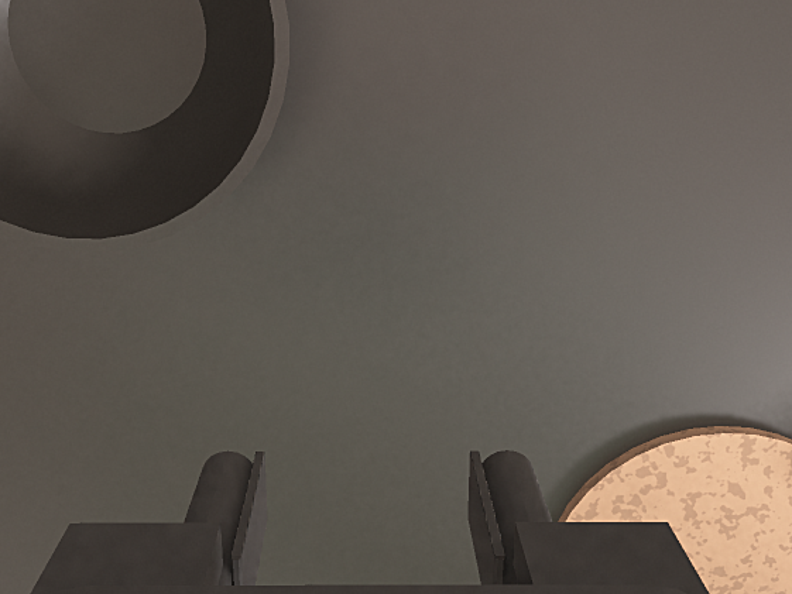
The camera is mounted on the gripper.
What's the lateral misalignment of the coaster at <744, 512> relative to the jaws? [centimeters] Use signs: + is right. +10.1
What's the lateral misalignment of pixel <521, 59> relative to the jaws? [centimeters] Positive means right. +3.6
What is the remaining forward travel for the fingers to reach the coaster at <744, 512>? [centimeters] 9.0
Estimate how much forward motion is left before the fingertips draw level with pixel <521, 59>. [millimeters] 93
